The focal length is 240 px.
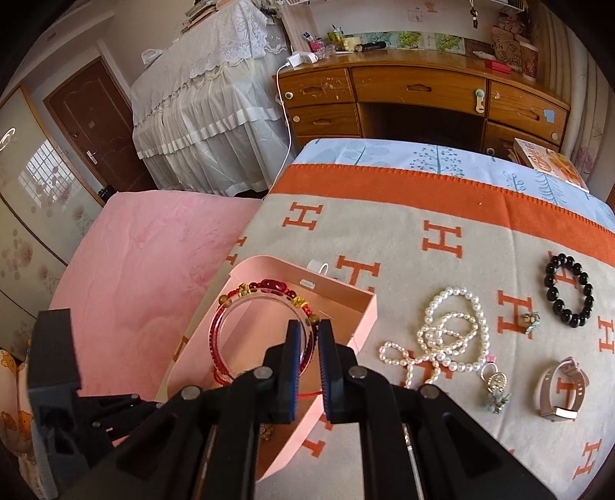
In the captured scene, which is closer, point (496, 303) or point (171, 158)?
point (496, 303)

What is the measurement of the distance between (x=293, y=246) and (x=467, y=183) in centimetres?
25.1

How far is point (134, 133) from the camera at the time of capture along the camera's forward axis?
138.6cm

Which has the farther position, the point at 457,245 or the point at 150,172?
the point at 150,172

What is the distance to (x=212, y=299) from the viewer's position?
0.27m

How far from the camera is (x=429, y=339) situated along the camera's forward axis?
17.5 centimetres

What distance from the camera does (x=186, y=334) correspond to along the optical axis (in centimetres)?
25.2

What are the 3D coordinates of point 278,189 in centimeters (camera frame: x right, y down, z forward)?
(-4.6, -11.5, 34.6)

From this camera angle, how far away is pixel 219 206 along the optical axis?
0.61 metres

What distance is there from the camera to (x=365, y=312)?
0.16 meters

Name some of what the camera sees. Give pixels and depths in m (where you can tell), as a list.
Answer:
- pink watch (561,389)
- wooden desk (423,96): 0.587 m
- red beaded bracelet (275,285)
- pink bedcover (154,250): 0.610 m
- black bead bracelet (569,292)
- pearl necklace (454,339)

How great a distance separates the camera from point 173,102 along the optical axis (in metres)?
0.99

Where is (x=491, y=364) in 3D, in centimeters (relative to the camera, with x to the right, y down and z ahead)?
(15.7, 8.6, 14.3)

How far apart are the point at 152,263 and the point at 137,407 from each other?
563mm

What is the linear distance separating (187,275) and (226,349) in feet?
1.13

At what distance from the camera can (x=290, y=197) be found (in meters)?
0.33

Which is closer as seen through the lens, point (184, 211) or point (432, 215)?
point (432, 215)

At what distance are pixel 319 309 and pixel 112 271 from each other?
2.848ft
